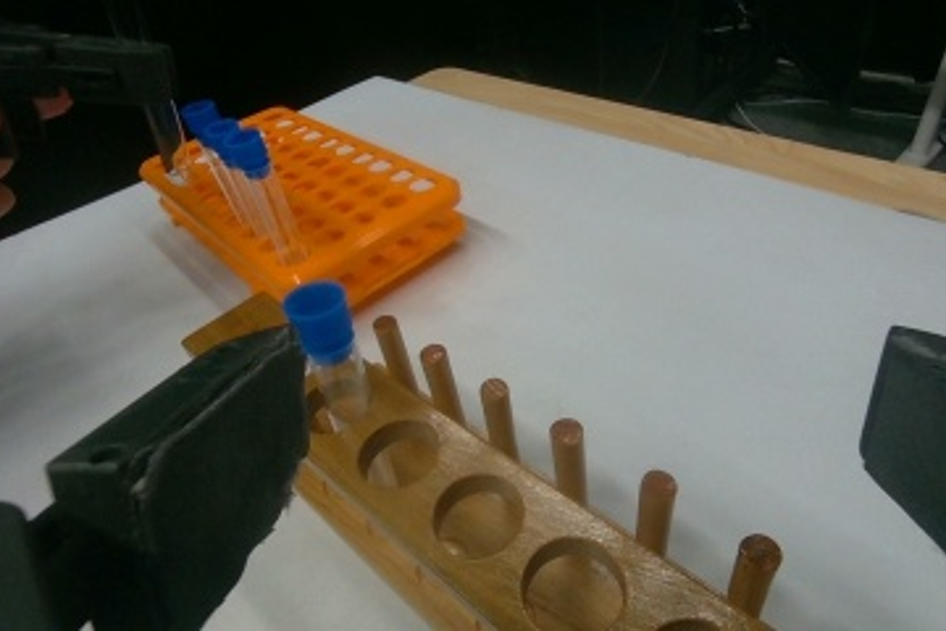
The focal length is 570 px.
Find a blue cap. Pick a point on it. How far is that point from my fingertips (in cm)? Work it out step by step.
Where the fingertips would meet: pixel (569, 348), depth ≈ 11.2 cm
Blue cap: pixel (314, 306), depth ≈ 15.1 cm
Ahead = object depth - fingertip depth = 15.1 - 11.2 = 3.9 cm
Right of the fingertips ≈ -6.4 cm
Down from the fingertips ≈ -0.9 cm
Straight-line distance = √(ahead² + right² + down²) = √(3.9² + (-6.4)² + (-0.9)²) = 7.5 cm
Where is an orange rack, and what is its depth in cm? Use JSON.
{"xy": [371, 203], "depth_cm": 34.2}
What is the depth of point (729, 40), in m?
1.71
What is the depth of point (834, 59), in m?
1.54
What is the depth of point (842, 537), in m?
0.21
